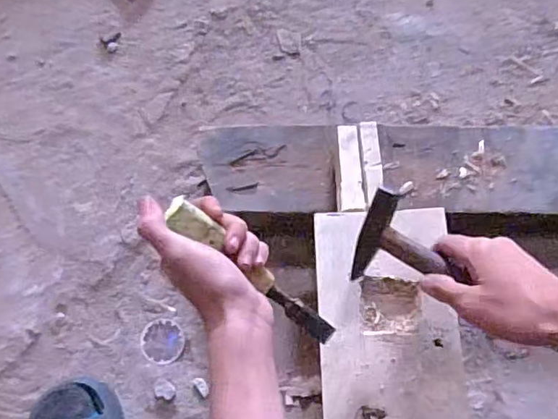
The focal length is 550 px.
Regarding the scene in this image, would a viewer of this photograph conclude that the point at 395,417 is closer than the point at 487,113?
Yes

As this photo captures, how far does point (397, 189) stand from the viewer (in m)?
0.635

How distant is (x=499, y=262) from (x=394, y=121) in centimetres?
37.4

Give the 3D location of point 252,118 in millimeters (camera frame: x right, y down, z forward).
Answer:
(-36, -126, 765)

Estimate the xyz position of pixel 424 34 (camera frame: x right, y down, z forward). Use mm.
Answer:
(210, -252, 789)

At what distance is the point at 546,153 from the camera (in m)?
0.639

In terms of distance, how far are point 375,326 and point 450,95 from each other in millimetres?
375

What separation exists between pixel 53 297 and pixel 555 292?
0.568 metres

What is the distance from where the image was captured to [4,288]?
0.688 metres

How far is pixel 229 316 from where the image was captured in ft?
1.277

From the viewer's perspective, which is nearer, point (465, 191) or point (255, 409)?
point (255, 409)

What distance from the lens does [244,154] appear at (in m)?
0.657

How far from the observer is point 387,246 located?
48.5cm

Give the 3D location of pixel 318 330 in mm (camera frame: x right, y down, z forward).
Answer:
(35, 109, 496)

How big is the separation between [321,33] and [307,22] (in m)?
0.029

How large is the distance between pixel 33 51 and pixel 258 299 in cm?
59.1

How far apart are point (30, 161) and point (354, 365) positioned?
0.496 meters

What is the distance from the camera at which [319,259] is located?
56.1 centimetres

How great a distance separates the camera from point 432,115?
0.749 meters

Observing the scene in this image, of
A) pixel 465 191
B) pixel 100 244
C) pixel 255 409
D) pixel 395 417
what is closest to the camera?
pixel 255 409

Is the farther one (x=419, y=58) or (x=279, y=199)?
(x=419, y=58)

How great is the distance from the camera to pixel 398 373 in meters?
0.516

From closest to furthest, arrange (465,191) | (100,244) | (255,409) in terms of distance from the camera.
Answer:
(255,409)
(465,191)
(100,244)
